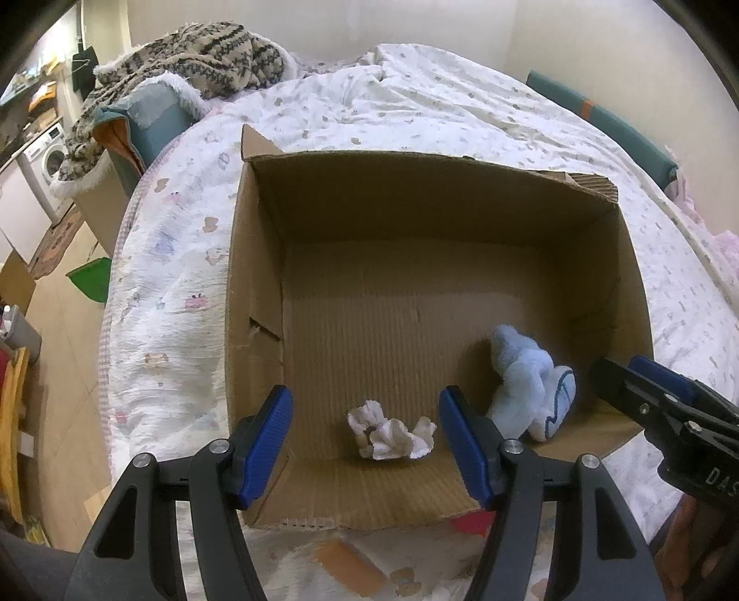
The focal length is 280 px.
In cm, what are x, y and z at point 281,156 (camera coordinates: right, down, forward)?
(-4.5, -8.3, 12.8)

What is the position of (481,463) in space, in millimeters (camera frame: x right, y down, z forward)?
(33, 43, 69)

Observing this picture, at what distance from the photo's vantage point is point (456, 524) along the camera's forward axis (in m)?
0.153

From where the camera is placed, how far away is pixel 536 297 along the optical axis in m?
0.238

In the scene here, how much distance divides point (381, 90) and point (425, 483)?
0.879 m

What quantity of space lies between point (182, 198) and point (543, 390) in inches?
15.92

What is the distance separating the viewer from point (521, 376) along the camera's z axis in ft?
0.511

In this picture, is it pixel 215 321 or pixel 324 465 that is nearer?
pixel 324 465

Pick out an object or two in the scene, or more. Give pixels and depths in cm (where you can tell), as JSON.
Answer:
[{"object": "patterned blanket", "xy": [203, 56]}, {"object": "open cardboard box", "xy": [259, 287], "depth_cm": 15.4}, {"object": "light blue plush toy", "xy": [531, 384], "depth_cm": 15.2}]

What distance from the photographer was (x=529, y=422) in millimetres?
156

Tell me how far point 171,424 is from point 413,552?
0.211 m

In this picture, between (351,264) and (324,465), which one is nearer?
(324,465)

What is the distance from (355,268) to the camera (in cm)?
22.7

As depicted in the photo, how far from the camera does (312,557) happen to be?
5.49 inches

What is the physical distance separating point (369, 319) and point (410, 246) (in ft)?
0.237

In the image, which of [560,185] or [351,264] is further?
[351,264]

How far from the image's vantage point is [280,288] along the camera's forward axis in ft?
0.686

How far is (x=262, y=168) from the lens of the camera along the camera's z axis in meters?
0.132
